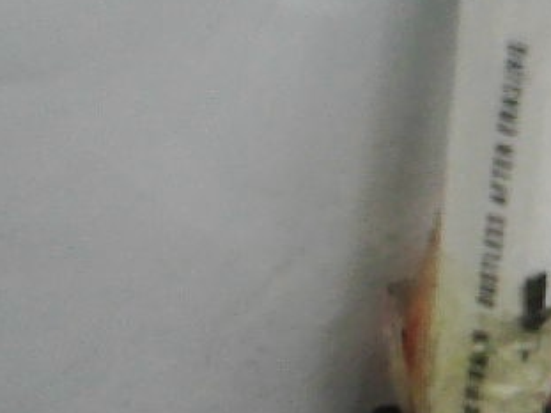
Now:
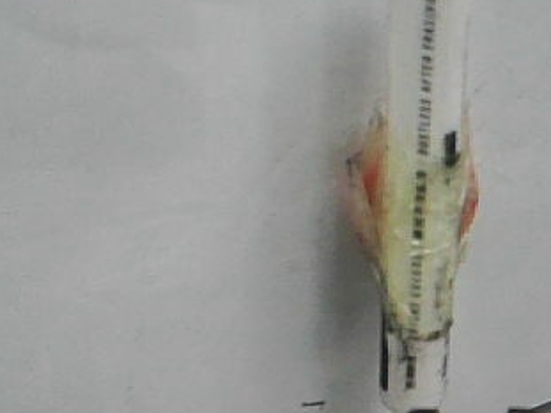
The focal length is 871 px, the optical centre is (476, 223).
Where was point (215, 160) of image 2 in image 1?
[166, 269]
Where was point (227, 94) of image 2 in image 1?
[197, 169]
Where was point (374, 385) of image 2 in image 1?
out of view
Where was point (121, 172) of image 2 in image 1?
out of view
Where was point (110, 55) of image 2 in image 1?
out of view
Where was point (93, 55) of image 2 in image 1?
out of view
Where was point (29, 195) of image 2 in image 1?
out of view
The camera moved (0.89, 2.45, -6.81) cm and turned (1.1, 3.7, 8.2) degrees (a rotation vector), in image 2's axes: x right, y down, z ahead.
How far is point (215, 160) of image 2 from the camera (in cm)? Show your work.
In image 1: (166, 269)
Lens distortion: small
Corrected for the turn = (166, 269) rotated by (-1.1, -3.7, -8.2) degrees = (112, 336)
Disparity in y = 336 - 160 = 176 px
Pixels from centre = 336 - 223 = 113 px
Depth = (focal length × move down - pixels from centre × move ahead) / disparity = (871 × 2.45 - 113 × (-6.81)) / 176 = (2133.95 - (-769.53)) / 176 = 2903.48 / 176 = 16.5 cm
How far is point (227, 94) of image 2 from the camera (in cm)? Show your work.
In image 1: (197, 169)
Lens distortion: small
Corrected for the turn = (197, 169) rotated by (-1.1, -3.7, -8.2) degrees = (130, 230)
Disparity in y = 230 - 94 = 136 px
Pixels from centre = 230 - 223 = 7 px
Depth = (focal length × move down - pixels from centre × move ahead) / disparity = (871 × 2.45 - 7 × (-6.81)) / 136 = (2133.95 - (-47.67)) / 136 = 2181.62 / 136 = 16.0 cm
